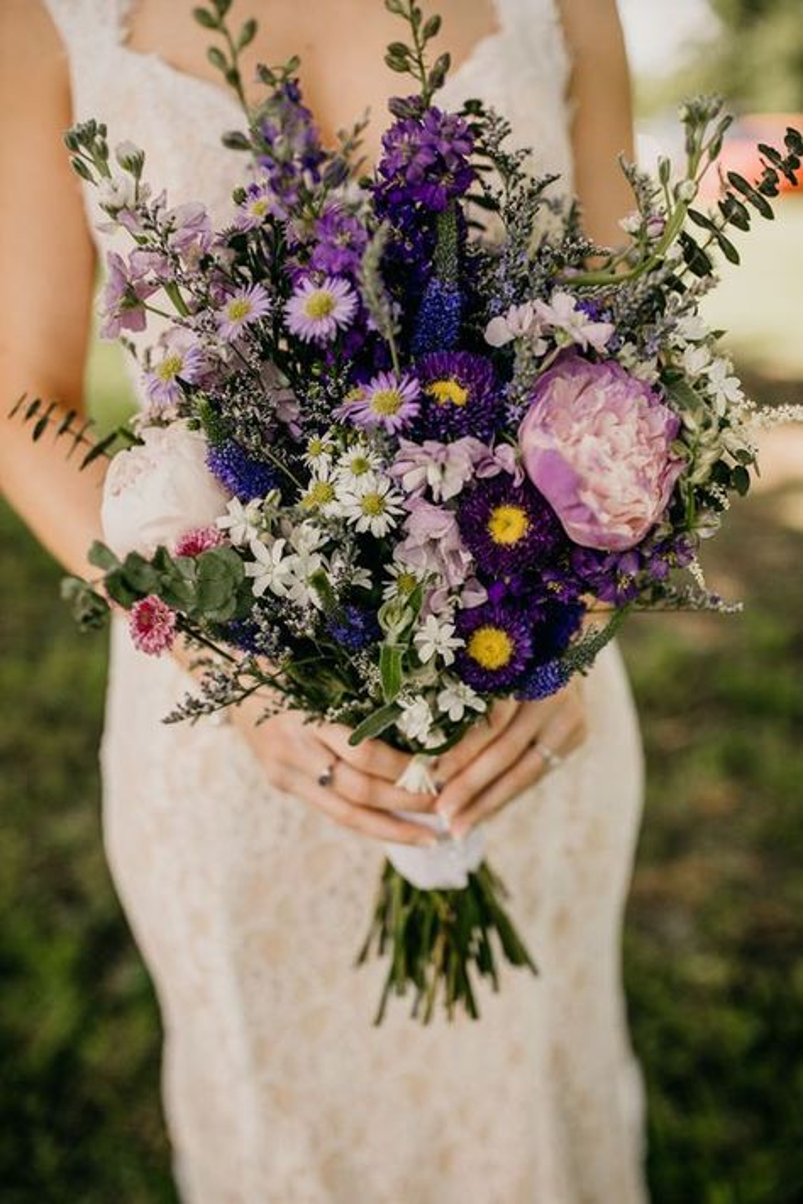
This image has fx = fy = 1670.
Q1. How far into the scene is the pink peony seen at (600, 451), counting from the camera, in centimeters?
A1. About 79.4cm from the camera.

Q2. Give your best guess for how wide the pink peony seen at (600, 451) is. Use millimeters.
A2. It's about 96mm across.

